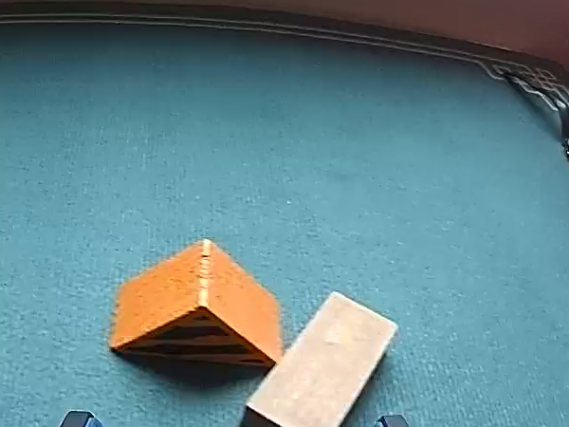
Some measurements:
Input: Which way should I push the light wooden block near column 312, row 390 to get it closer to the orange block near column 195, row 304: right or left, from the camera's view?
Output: left
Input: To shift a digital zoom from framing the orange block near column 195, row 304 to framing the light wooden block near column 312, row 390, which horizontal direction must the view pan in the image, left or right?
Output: right
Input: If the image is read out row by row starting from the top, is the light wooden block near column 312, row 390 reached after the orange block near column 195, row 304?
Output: yes
